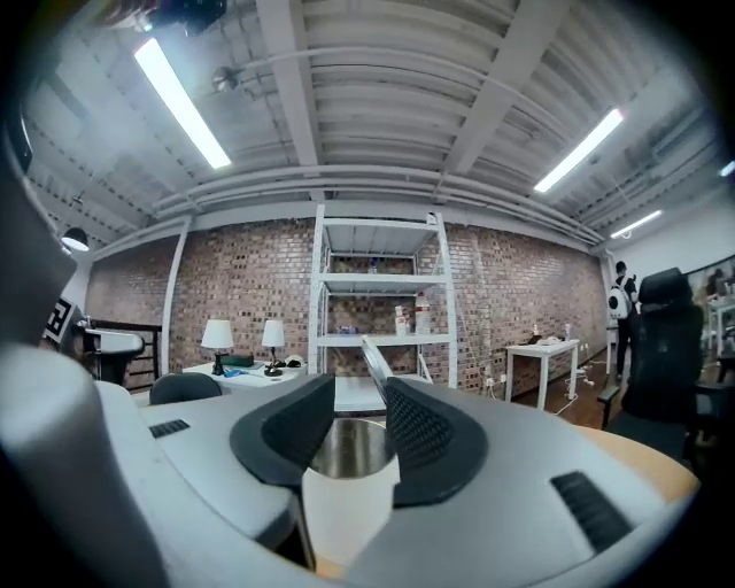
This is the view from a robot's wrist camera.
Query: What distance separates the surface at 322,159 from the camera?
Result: 1544 mm
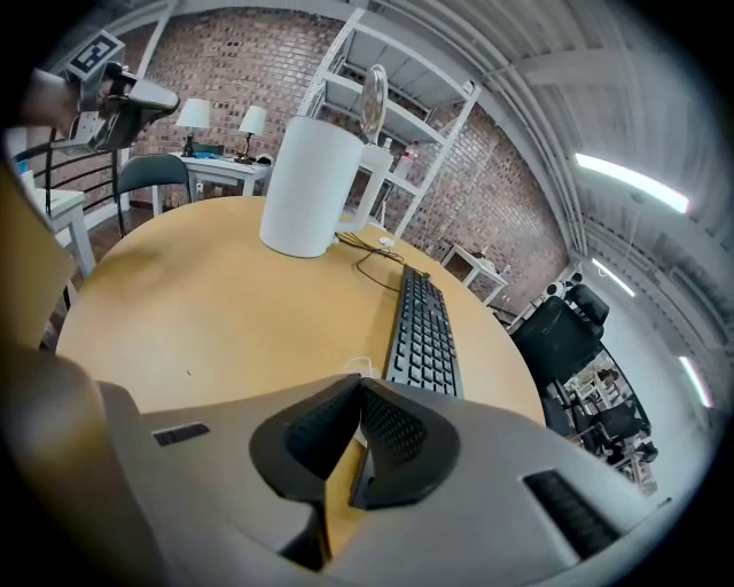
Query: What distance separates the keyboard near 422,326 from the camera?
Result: 258 mm
